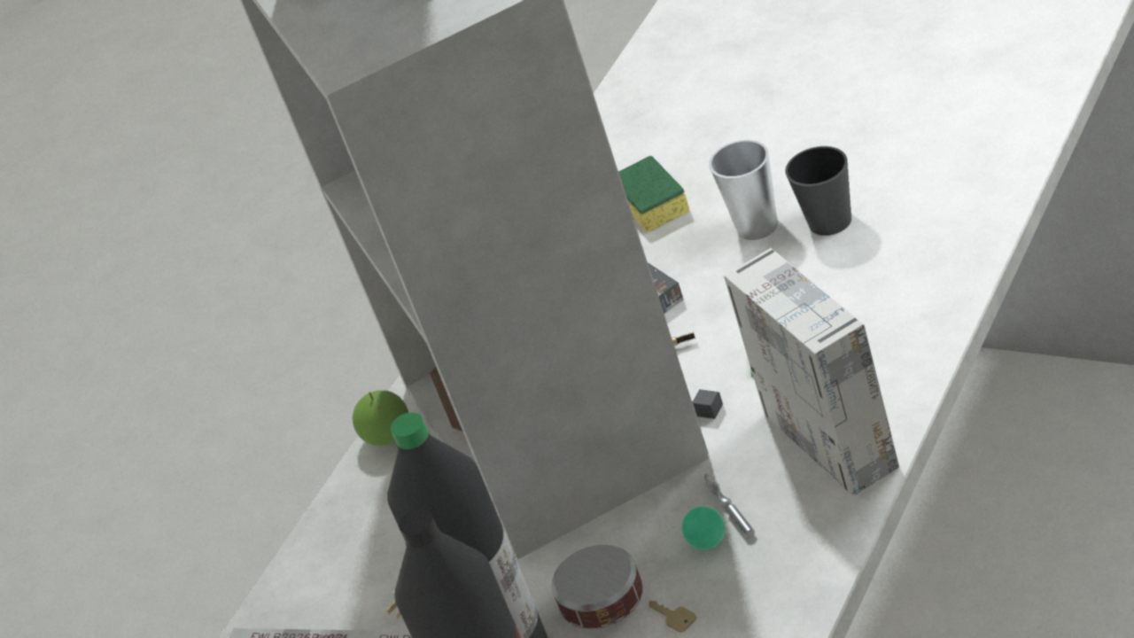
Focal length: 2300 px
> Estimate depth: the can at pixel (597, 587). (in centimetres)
about 221 centimetres
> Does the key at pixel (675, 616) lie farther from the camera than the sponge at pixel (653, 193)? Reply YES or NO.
NO
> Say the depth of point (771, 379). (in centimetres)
about 230 centimetres
